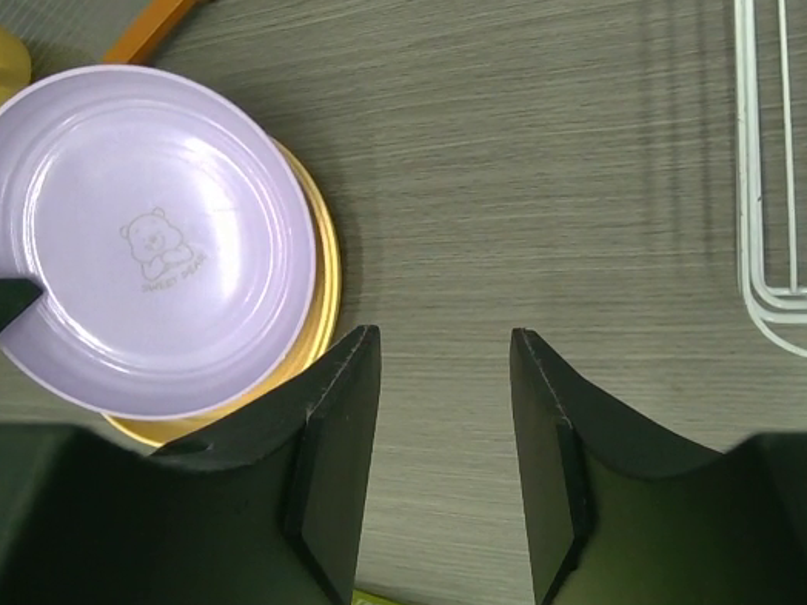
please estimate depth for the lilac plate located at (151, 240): about 36.1 centimetres
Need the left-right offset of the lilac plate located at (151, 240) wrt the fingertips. 18.0 centimetres left
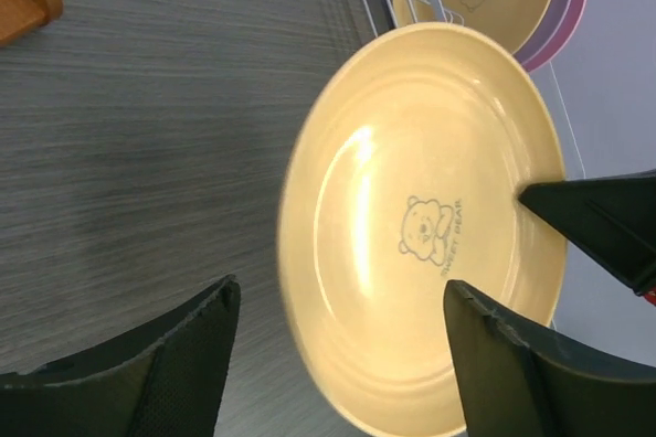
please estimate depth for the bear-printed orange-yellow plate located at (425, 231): about 22.4 centimetres
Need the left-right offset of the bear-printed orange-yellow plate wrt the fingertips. 4.1 centimetres right
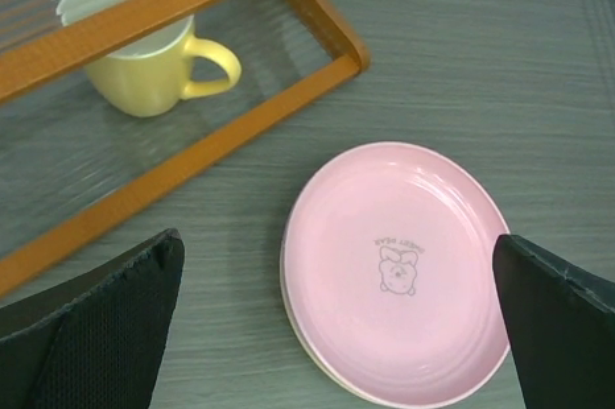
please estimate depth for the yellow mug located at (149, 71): about 33.6 centimetres
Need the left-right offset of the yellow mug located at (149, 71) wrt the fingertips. 12.9 centimetres left
